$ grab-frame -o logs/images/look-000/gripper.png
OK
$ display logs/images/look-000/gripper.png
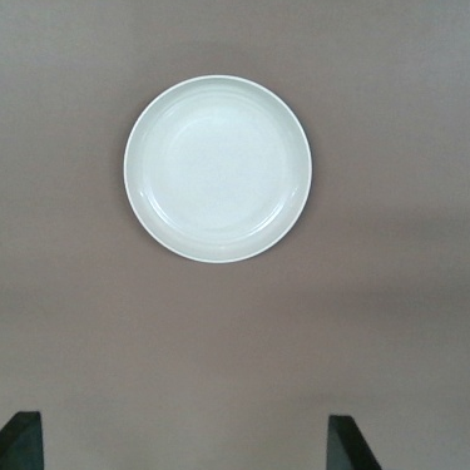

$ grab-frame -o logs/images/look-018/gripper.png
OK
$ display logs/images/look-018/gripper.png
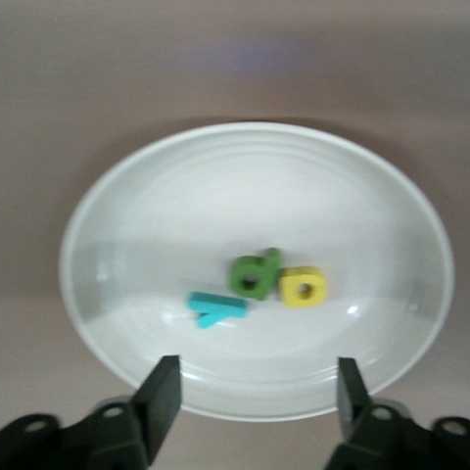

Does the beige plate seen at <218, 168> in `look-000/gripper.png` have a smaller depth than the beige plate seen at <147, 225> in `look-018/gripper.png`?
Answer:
no
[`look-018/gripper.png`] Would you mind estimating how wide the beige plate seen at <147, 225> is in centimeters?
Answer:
approx. 19.4 centimetres
